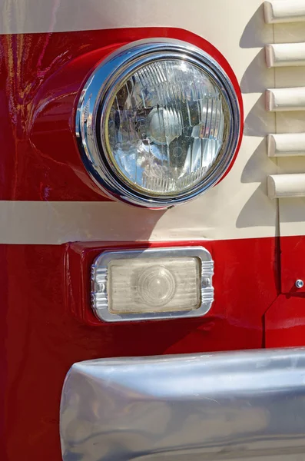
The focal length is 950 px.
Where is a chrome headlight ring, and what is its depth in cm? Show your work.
Location: (103, 100)
Endpoints: (100, 187), (190, 44)
Size in the image = sqrt((190 - 100)^2 + (187 - 44)^2) = 169 px
True size: about 21.0 cm
Depth = focal length * true size / size in the image = 950 * 21.0 / 169 = 118.0 cm
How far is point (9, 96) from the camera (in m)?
1.32
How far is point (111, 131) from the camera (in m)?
1.17
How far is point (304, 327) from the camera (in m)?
1.38
